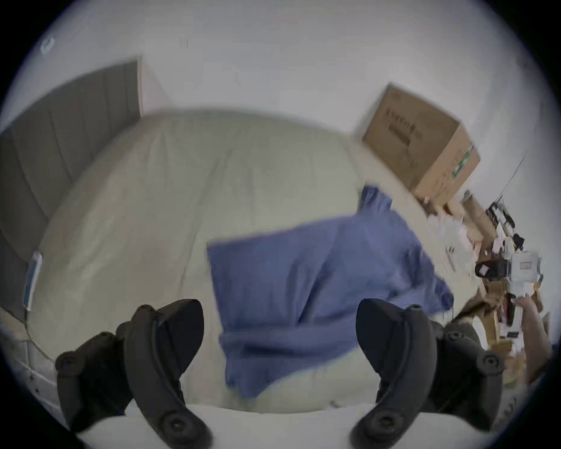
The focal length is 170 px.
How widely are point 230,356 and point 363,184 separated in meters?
0.657

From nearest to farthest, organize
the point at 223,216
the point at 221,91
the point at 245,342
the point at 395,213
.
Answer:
the point at 245,342 < the point at 223,216 < the point at 395,213 < the point at 221,91

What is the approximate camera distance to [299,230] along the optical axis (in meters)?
0.365

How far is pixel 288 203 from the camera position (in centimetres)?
41.2

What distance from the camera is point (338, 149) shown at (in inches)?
29.87

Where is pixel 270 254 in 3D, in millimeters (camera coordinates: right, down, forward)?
(-18, 55, 309)

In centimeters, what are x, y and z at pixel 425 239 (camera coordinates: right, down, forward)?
(57.9, 5.7, 51.7)

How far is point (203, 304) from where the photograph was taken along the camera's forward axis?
22.7 centimetres

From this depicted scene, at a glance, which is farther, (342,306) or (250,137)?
(250,137)

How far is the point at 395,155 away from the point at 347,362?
1054 mm

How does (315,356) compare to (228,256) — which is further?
(228,256)

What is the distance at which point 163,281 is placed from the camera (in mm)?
227

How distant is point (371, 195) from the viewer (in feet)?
1.741

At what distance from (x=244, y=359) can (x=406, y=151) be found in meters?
1.121

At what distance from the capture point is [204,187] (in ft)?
1.232

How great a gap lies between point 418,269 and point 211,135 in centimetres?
79.7

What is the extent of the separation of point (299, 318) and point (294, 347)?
50 mm

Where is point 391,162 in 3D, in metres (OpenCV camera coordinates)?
(0.678, -0.382, 0.852)

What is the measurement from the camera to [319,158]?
61.7 centimetres

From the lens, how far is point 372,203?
0.511m

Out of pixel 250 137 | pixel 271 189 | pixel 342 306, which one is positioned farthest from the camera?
pixel 250 137

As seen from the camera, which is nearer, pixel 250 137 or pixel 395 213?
pixel 395 213

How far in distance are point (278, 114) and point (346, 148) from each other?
46.2 cm
